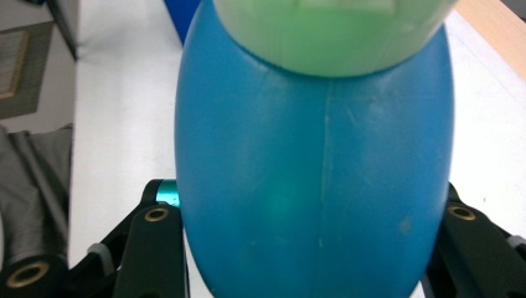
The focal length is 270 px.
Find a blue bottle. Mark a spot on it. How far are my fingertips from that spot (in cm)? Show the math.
Where the fingertips would meet: pixel (284, 164), depth ≈ 11.2 cm
Blue bottle: pixel (316, 180), depth ≈ 5.5 cm
Ahead = object depth - fingertip depth = 5.5 - 11.2 = -5.7 cm
Right of the fingertips ≈ 0.2 cm
Down from the fingertips ≈ 0.0 cm
Distance = √(ahead² + right² + down²) = √((-5.7)² + 0.2² + 0.0²) = 5.7 cm
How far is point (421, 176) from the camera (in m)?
0.057
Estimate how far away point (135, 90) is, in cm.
33.2
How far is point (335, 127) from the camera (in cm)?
5.3
